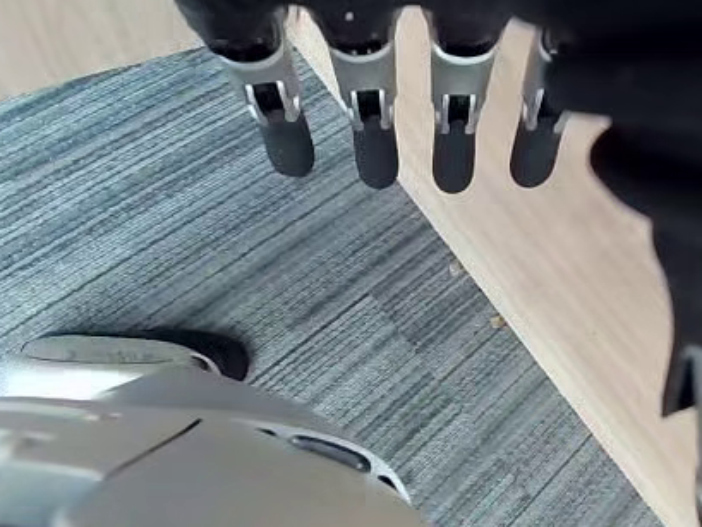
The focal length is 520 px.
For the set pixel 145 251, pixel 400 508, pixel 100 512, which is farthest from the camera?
pixel 145 251

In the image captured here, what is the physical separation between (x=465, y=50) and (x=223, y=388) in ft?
0.342

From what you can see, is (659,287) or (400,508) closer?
(400,508)

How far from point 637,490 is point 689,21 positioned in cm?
72.2

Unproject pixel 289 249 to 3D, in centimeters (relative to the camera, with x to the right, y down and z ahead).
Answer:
(-6.7, -1.6, 61.4)

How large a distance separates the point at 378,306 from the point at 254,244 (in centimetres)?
15.5

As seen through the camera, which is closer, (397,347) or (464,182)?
(464,182)

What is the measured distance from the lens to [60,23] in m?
0.491

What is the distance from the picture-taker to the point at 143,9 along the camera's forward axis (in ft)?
1.676

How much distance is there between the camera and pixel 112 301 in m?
0.577

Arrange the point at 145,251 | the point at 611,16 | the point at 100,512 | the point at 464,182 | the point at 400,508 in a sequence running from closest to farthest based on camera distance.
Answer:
the point at 611,16 < the point at 100,512 < the point at 400,508 < the point at 464,182 < the point at 145,251

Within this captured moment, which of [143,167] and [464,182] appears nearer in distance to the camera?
[464,182]

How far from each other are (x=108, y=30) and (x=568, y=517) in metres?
0.705

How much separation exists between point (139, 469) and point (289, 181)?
563mm

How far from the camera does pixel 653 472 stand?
1.868ft

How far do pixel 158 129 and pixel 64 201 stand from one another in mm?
121

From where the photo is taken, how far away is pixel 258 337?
58.8cm

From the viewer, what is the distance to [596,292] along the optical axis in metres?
0.591

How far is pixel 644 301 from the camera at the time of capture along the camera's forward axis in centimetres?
59.8

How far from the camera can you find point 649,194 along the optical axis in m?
0.052

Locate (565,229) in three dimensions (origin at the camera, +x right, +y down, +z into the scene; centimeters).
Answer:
(26.0, -4.2, 60.1)

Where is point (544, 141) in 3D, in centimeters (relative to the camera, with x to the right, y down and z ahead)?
(5.2, -3.3, 13.4)

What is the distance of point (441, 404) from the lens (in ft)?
1.966
